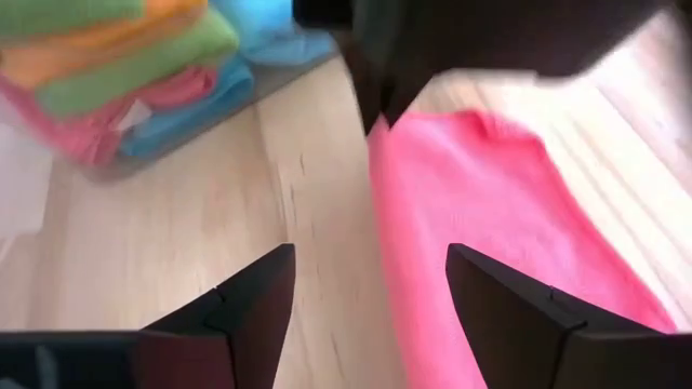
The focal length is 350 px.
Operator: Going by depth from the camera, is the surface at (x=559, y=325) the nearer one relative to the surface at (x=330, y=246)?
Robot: Yes.
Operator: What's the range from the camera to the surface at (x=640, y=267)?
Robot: 198mm.
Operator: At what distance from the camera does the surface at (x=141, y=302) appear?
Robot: 185mm.
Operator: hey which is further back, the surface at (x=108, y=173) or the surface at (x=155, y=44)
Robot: The surface at (x=108, y=173).
